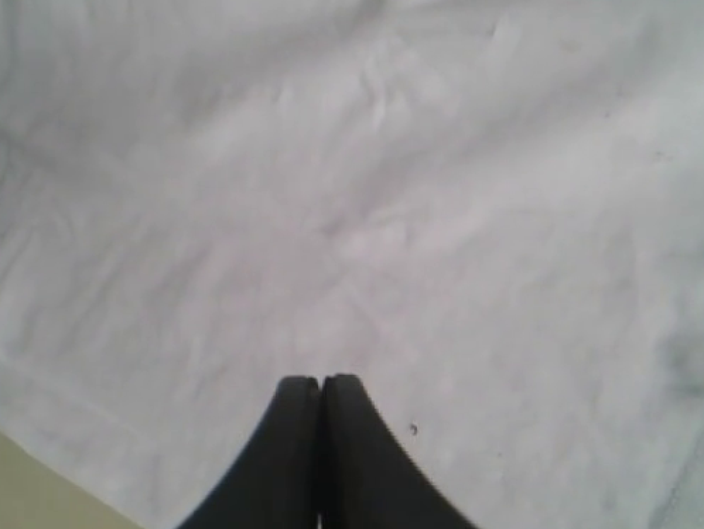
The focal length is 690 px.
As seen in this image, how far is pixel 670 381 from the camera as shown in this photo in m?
0.171

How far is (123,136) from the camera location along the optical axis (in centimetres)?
23.4

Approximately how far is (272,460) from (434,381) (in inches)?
4.25

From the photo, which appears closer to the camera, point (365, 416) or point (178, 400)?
point (365, 416)

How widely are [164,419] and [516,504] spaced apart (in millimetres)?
113

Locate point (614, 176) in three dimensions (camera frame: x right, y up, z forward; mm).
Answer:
(65, 22, 176)

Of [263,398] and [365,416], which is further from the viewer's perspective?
[263,398]

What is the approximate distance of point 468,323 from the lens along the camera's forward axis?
18.8 cm

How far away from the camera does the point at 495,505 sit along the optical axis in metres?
0.183

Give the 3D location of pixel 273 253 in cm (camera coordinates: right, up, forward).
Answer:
(-2.4, 0.3, 21.3)

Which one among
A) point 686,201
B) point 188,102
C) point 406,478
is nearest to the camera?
point 406,478

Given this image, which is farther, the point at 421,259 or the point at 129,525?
the point at 129,525

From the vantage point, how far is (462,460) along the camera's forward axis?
7.38 inches

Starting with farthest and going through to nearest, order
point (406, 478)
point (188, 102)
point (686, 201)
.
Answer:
1. point (188, 102)
2. point (686, 201)
3. point (406, 478)

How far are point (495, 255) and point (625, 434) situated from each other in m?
0.053

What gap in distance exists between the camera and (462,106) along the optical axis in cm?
19.1

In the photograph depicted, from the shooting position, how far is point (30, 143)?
24.6cm

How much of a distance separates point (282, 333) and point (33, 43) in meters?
0.136

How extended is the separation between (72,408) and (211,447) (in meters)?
0.059

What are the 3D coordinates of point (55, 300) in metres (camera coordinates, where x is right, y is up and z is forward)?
(-0.106, -0.013, 0.247)

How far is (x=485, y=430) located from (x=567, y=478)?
0.022 meters

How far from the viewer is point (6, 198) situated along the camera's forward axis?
0.254 m

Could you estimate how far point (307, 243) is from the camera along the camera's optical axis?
8.21 inches
